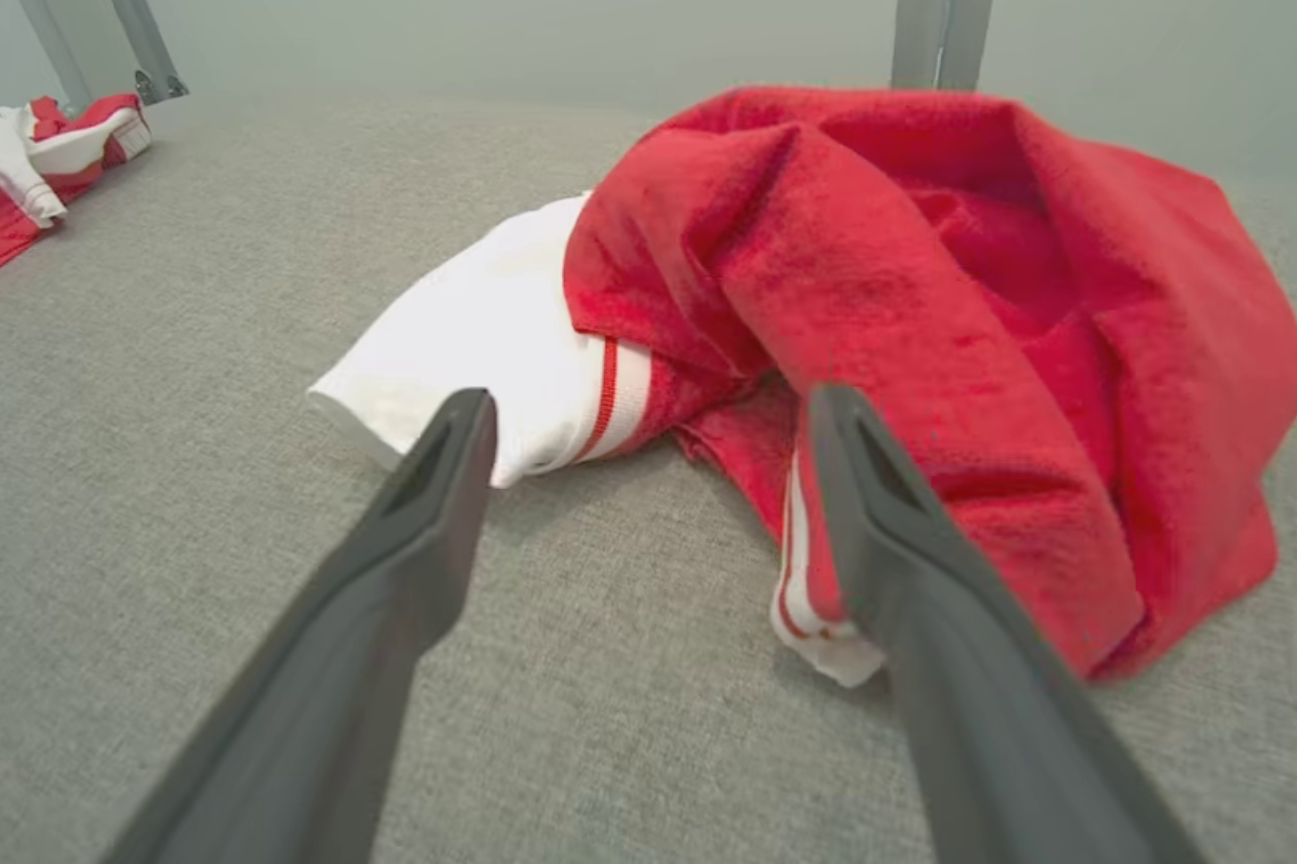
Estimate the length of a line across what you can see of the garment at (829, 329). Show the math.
Physical size ~ 19.5 cm
Opposite edges: (576, 196), (1275, 564)
Size in pixels = sqrt((1275 - 576)**2 + (564 - 196)**2) = 790 px
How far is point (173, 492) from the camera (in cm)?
24.1
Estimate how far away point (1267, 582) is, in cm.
18.0
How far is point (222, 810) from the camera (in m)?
0.06
